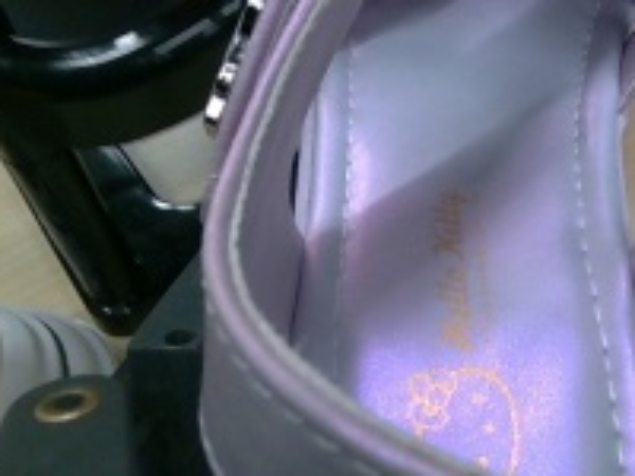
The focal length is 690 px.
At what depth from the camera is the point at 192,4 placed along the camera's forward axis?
0.16 metres

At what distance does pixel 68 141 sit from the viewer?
165 millimetres

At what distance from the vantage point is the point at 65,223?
199 mm

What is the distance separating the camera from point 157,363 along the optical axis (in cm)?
7.9

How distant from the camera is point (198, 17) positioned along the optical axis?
0.16 meters

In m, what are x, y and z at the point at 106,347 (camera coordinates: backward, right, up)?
(-0.214, -0.062, -0.033)

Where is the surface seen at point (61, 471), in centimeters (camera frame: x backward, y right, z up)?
(-6.4, -2.2, -2.1)

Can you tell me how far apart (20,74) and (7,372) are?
0.07m

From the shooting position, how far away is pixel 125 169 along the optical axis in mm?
260

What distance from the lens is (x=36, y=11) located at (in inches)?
6.39

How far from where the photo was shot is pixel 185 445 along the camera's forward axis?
0.08 meters

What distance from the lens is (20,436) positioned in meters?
0.07

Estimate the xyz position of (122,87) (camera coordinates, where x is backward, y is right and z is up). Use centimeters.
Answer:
(-15.6, -4.2, 3.3)
